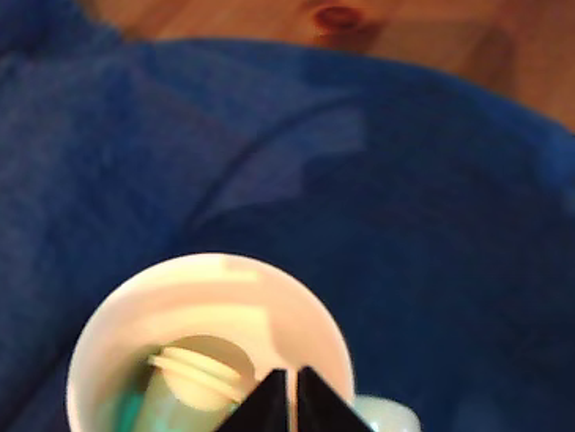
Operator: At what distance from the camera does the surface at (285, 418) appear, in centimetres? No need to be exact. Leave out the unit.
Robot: 11
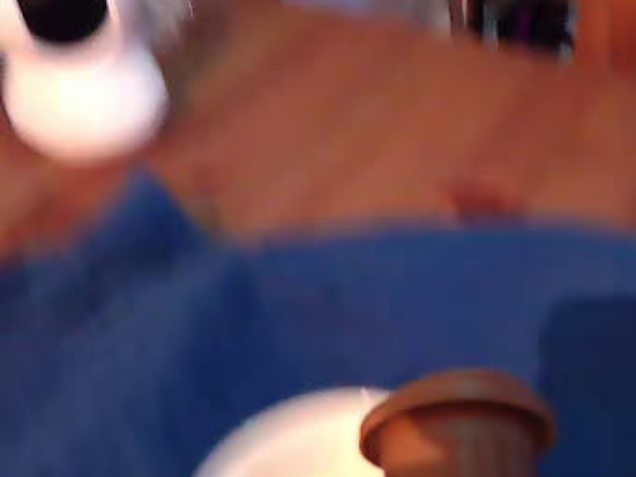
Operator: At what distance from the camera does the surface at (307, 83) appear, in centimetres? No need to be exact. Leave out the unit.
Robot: 52
